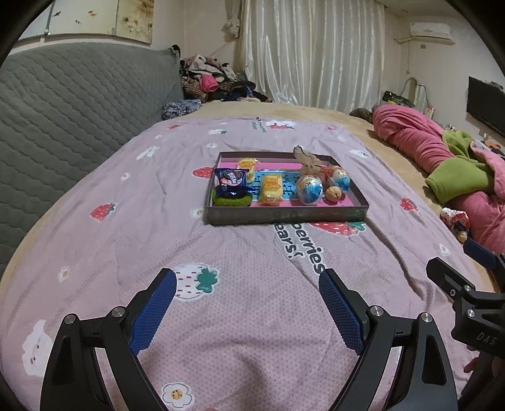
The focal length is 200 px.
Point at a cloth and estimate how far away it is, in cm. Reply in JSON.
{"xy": [181, 107], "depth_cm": 106.2}
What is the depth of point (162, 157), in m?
0.514
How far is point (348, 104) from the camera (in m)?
2.301
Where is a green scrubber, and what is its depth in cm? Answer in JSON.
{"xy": [244, 201], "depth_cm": 34.5}
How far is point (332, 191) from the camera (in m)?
0.363
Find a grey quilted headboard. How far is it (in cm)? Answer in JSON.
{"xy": [102, 107], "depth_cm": 53.6}
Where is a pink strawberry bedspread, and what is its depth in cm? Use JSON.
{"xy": [248, 334], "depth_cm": 17.9}
